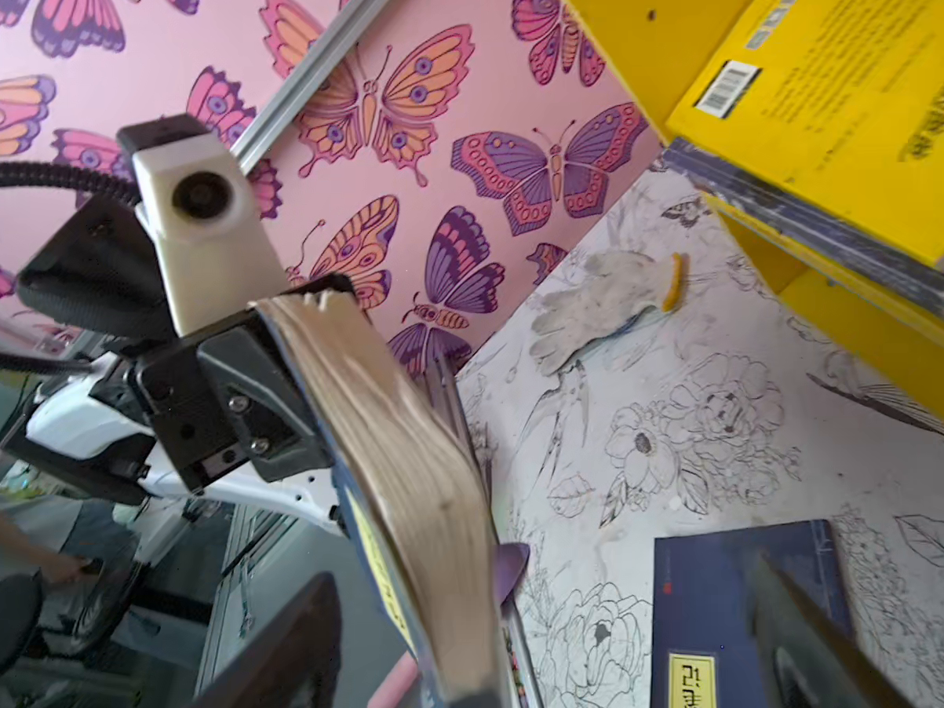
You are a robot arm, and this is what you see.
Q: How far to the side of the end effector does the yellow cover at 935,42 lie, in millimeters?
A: right 175mm
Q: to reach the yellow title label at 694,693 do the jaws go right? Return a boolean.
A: true
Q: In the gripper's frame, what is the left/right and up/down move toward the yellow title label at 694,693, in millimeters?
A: right 99mm and down 288mm
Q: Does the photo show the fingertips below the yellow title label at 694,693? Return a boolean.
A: false
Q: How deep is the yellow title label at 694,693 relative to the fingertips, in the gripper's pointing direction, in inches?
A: roughly 5.8in
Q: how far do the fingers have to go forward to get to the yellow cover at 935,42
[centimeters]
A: roughly 20.2cm
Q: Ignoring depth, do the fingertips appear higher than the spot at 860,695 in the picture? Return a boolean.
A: true
